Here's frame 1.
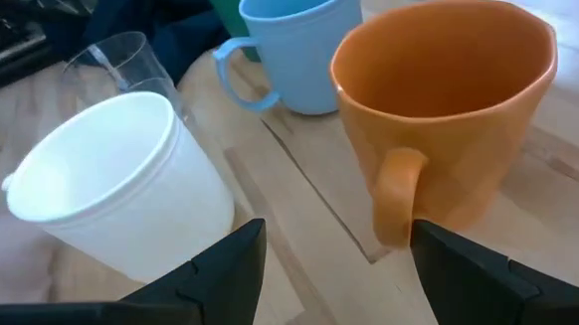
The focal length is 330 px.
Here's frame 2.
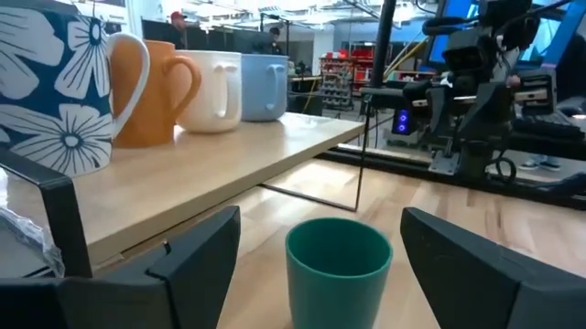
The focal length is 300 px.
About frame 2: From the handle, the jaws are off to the right as seen in the photo.
